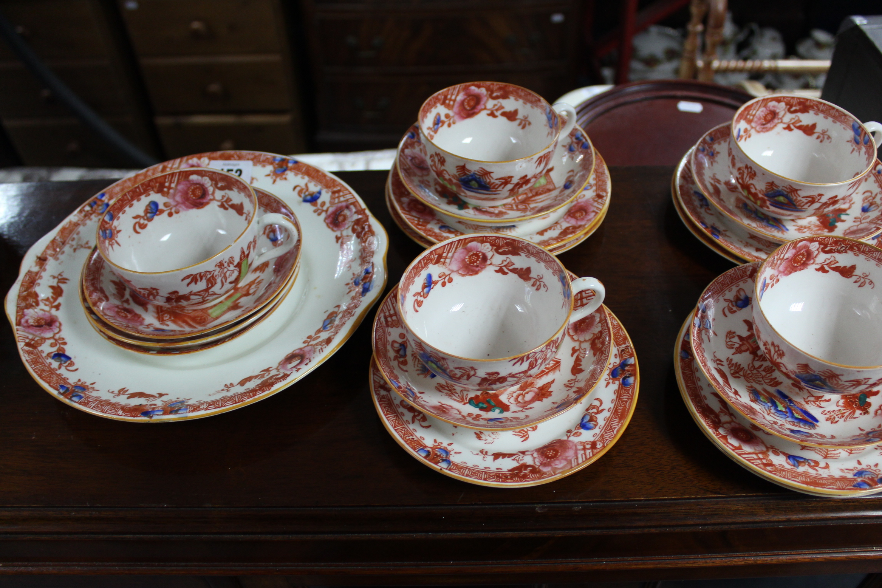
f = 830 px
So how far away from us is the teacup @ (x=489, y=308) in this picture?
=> 490 mm.
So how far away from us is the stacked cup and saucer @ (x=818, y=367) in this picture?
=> 421 mm.
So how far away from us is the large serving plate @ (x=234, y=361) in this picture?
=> 481 mm.
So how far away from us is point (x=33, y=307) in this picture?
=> 499 mm.
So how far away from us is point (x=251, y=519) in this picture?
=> 442 mm.
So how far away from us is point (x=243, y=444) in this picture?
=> 470 mm.
